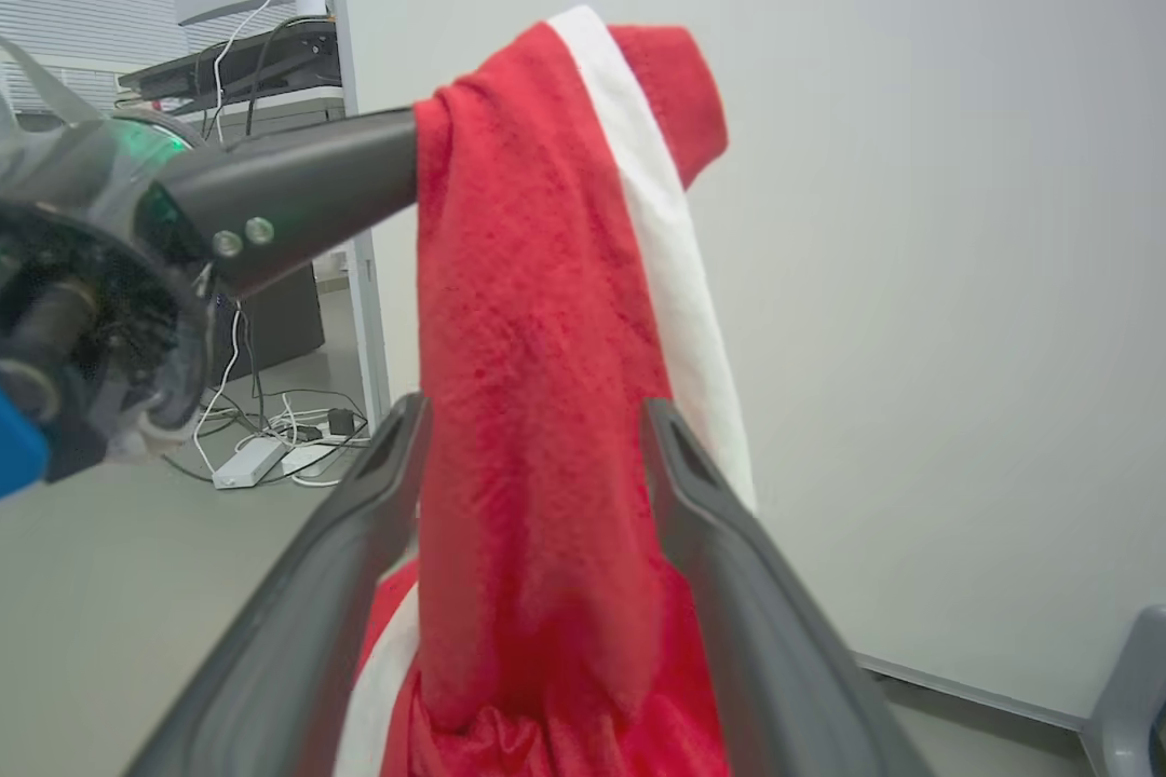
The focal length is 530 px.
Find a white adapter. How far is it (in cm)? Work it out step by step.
Pixel: (255, 460)
Endpoints: (223, 488), (278, 440)
Apparent size = √((278 − 223)² + (488 − 440)²) = 73 px
Physical size ≈ 16.9 cm
Depth = focal length × physical size ÷ apparent size = 530 × 16.9 ÷ 73 = 122.7 cm
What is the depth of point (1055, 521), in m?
0.488
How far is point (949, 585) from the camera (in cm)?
55.4
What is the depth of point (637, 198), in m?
0.103
